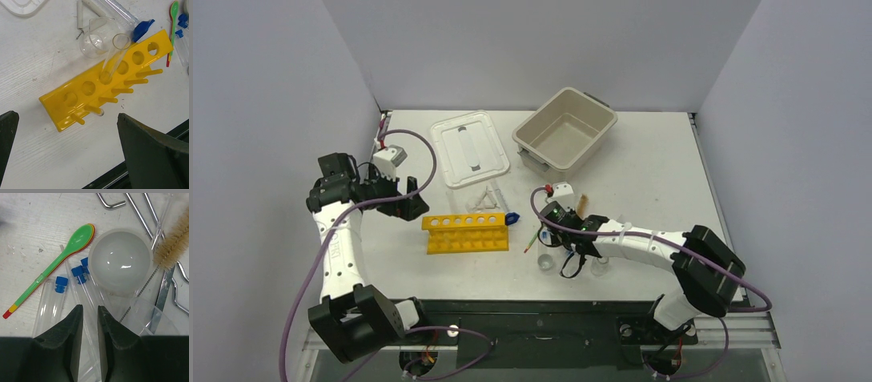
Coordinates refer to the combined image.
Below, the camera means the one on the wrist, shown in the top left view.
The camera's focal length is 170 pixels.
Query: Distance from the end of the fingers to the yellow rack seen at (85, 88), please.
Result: My estimate: 11.5 centimeters.
